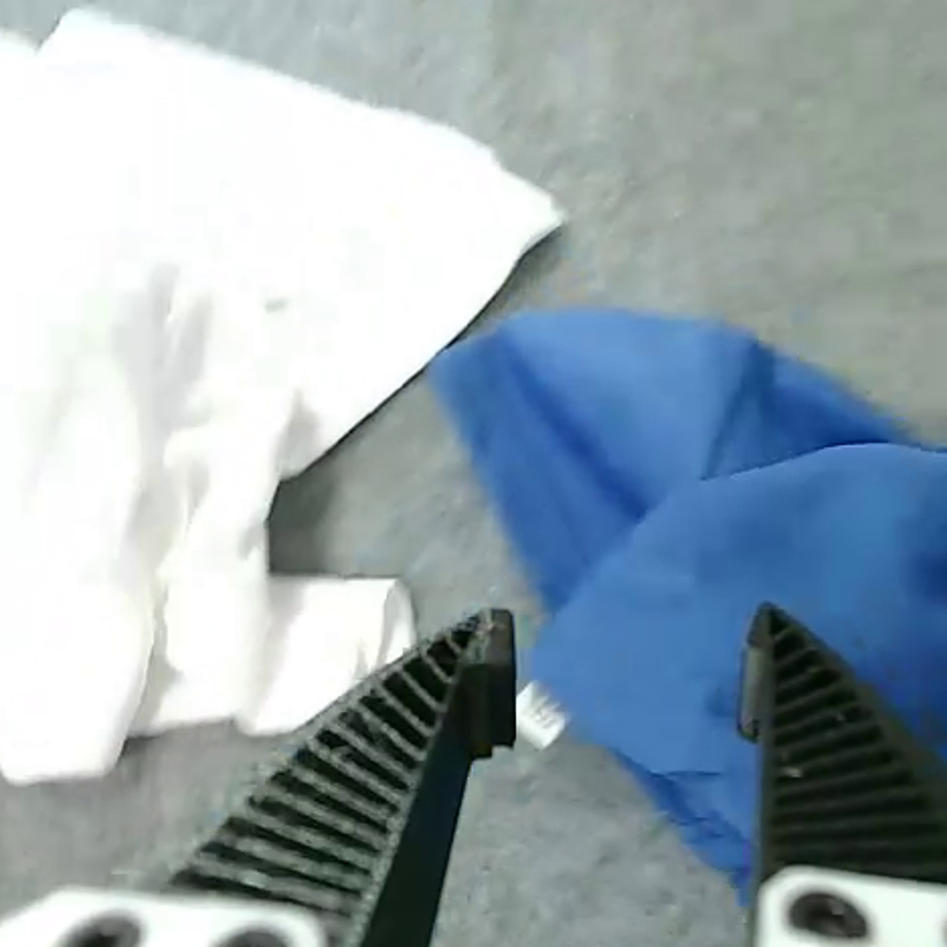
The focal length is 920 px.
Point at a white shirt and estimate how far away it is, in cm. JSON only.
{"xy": [162, 387], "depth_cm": 26.1}
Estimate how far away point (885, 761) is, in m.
0.10
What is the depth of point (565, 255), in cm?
29.6
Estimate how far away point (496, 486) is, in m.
0.28
